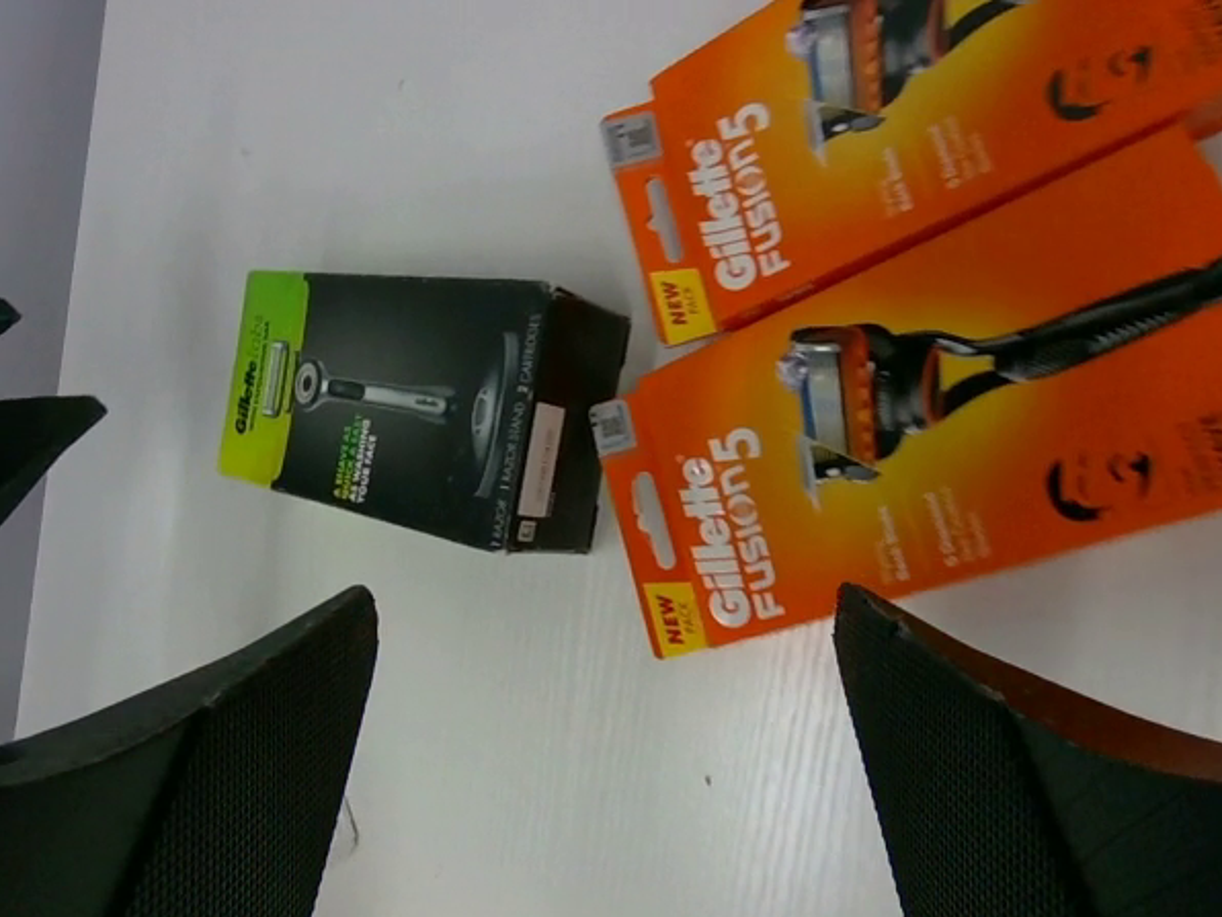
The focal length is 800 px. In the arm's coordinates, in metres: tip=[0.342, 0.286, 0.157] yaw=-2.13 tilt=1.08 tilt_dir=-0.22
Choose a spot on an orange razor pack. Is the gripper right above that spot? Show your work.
Orange razor pack: pixel (835, 132)
Going straight down, the gripper lands at: (812, 597)
Error right in the image ≈ 0.015 m
Error up in the image ≈ 0.150 m
Image right, in the arm's axes = (cos(yaw), sin(yaw)) = (cos(-2.13), sin(-2.13)) = (-0.531, -0.848)
Image up, in the arm's axes = (-sin(yaw), cos(yaw)) = (0.848, -0.531)
Move = error right × image right + error up × image up = 0.015 × (-0.531, -0.848) + 0.150 × (0.848, -0.531) = (0.119, -0.092) m
New position = tip + move = (0.342, 0.286) + (0.119, -0.092) = (0.461, 0.194) m
Length of the move = √(0.119² + (-0.092)²) = 0.150 m
Lined up (within 0.02 m)? 0.150 ≥ 0.02, so no
